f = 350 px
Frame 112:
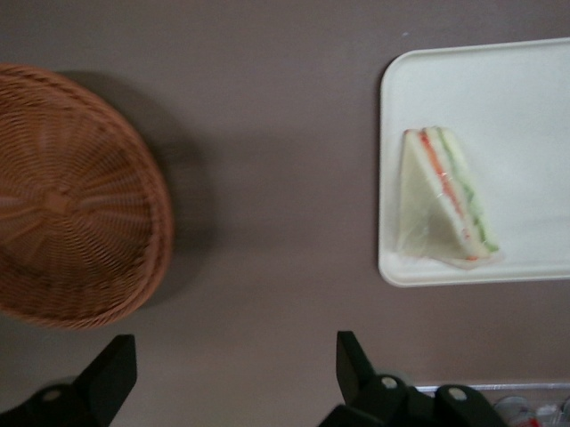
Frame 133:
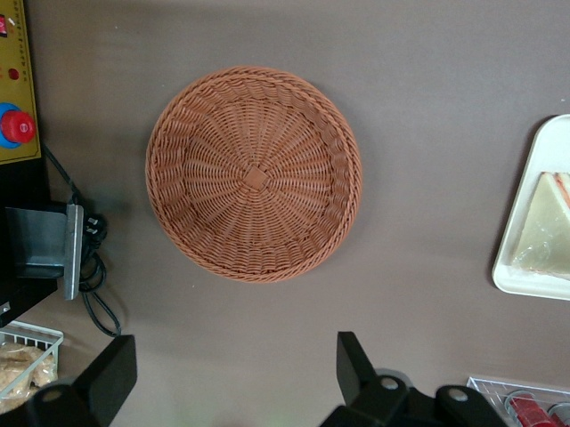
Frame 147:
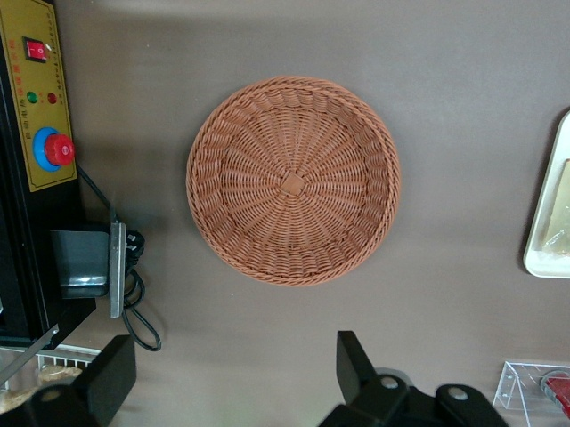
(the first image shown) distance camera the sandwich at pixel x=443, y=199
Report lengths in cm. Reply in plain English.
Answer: The range from the camera to the sandwich at pixel x=443, y=199 is 34.0 centimeters.
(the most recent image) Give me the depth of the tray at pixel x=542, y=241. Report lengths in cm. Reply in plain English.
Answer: Looking through the camera, the tray at pixel x=542, y=241 is about 53.6 centimeters away.
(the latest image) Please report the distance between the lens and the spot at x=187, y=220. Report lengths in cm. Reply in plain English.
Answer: The spot at x=187, y=220 sits 55.1 centimeters from the camera.
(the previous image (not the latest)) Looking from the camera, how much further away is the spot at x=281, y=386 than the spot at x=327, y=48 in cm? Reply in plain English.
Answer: The extra depth of the spot at x=281, y=386 over the spot at x=327, y=48 is 17.6 centimeters.
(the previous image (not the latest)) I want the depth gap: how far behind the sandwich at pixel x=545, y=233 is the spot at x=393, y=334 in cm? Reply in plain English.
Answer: From the camera, the spot at x=393, y=334 is more distant than the sandwich at pixel x=545, y=233 by 10.6 centimeters.
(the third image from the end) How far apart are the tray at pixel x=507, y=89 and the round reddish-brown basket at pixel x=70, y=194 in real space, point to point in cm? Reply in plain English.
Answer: The tray at pixel x=507, y=89 and the round reddish-brown basket at pixel x=70, y=194 sit about 49.0 centimeters from each other.
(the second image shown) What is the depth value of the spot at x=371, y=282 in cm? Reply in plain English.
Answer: Measured from the camera, the spot at x=371, y=282 is 55.2 centimeters away.
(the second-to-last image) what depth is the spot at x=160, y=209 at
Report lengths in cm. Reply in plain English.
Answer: Along the camera's viewing axis, the spot at x=160, y=209 is 48.4 centimeters out.
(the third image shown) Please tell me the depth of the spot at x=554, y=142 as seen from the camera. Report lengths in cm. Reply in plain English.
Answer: The distance between the camera and the spot at x=554, y=142 comes out to 49.3 centimeters.
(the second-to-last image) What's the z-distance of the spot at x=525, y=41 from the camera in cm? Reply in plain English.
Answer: From where the picture was taken, the spot at x=525, y=41 is about 43.4 centimeters away.
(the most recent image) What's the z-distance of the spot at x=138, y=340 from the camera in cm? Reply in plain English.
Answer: The z-distance from the camera to the spot at x=138, y=340 is 61.6 centimeters.
